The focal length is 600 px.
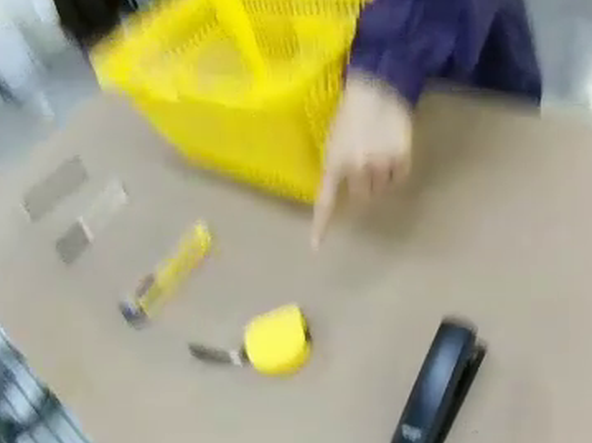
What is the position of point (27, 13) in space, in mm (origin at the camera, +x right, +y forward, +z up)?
(-1917, 3853, 1541)

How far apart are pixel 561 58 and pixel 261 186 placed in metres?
1.855

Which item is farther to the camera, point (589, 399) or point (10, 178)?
point (10, 178)

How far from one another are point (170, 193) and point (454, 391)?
0.486 meters

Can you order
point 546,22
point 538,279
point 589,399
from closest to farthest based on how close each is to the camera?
point 589,399 → point 538,279 → point 546,22

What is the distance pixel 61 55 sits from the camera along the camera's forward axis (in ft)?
12.667

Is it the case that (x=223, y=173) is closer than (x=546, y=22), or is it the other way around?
(x=223, y=173)

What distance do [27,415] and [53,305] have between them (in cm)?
21.6

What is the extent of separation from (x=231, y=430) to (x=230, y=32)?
0.581 m

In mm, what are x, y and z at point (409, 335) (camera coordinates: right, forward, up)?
(103, 527, -102)

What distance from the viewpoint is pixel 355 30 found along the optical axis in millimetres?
553

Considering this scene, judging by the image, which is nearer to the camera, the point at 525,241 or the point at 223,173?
the point at 525,241

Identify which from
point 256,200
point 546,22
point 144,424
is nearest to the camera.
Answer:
point 144,424

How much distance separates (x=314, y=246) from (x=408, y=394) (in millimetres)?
208

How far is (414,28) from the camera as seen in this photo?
1.749 ft

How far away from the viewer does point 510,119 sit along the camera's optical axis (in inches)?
26.27

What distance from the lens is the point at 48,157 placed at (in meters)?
1.018

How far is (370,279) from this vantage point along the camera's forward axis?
1.916 ft

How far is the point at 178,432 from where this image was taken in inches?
21.23

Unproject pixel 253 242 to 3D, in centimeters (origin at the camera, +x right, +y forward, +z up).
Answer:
(-4.9, 67.6, -2.4)

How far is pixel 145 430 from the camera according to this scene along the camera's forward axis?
55.3 centimetres

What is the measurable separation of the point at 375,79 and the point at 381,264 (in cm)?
18.3

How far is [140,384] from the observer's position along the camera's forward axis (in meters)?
0.594
